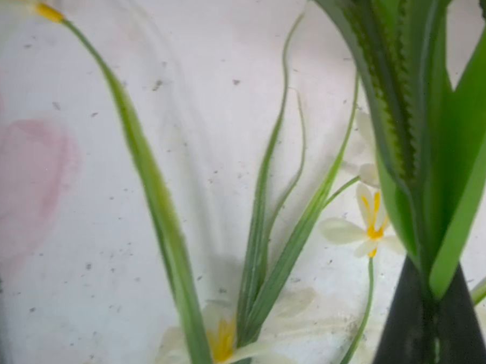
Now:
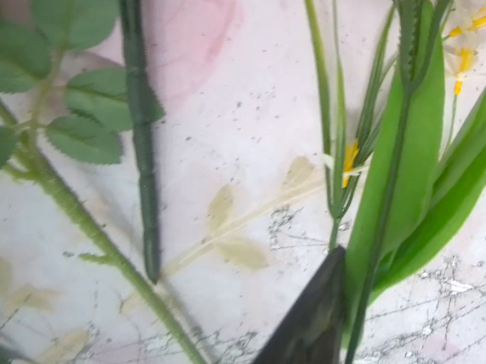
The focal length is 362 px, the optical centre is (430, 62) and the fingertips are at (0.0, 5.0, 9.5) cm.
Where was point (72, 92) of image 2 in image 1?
out of view
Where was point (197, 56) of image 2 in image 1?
[30, 209]
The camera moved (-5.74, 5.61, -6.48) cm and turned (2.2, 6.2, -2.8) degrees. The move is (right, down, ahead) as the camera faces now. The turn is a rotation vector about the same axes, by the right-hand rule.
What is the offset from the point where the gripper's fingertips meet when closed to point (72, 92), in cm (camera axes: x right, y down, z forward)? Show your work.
Match in image 1: out of view, so can't triangulate
Depth ≈ 17.6 cm
Right of the camera = (x - centre x) · depth / focal length = (72 - 430) · 17.6 / 362 = -17.4 cm
Down from the camera = (y - centre y) · depth / focal length = (92 - 62) · 17.6 / 362 = 1.5 cm
From the fingertips = (right, down, depth) - fingertips = (-17.4, 1.5, 17.6) - (0.0, 5.0, 9.5) = (-17.4, -3.5, 8.1) cm
Between the fingers? no
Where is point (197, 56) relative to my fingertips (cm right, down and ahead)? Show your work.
Match in image 1: (30, 209)
Lens distortion: small
Without the rotation = (30, 209) rotated by (-2.2, -6.2, 2.8) degrees = (-87, 224)
Shift in x = -87 - 197 = -284 px
Pixels from centre = -87 - 430 = -517 px
Depth = (focal length · move right - pixels from centre · move ahead) / shift = (362 · (-5.74) - (-517) · (-6.48)) / (-284) = (-2077.88 - 3350.16) / (-284) = -5428.04 / (-284) = 19.1 cm
Right of the camera = (x - centre x) · depth / focal length = (197 - 430) · 19.1 / 362 = -12.3 cm
Down from the camera = (y - centre y) · depth / focal length = (56 - 62) · 19.1 / 362 = -0.3 cm
From the fingertips = (right, down, depth) - fingertips = (-12.3, -0.3, 19.1) - (0.0, 5.0, 9.5) = (-12.3, -5.3, 9.6) cm
Between the fingers? no
